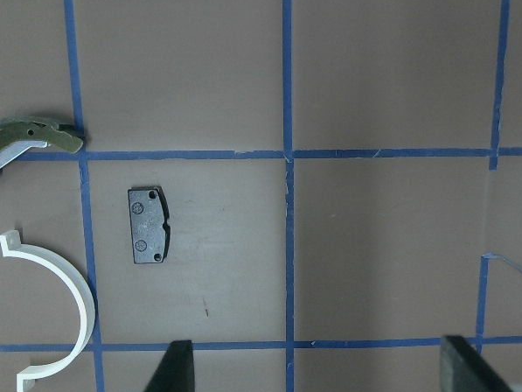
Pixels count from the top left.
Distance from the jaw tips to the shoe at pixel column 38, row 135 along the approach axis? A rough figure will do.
Roughly 30 cm ahead of the tips.
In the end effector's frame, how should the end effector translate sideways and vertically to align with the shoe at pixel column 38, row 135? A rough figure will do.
The gripper should go 28 cm left and 10 cm up.
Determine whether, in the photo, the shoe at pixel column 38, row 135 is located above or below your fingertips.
The shoe at pixel column 38, row 135 appears above the fingertips in the photo.
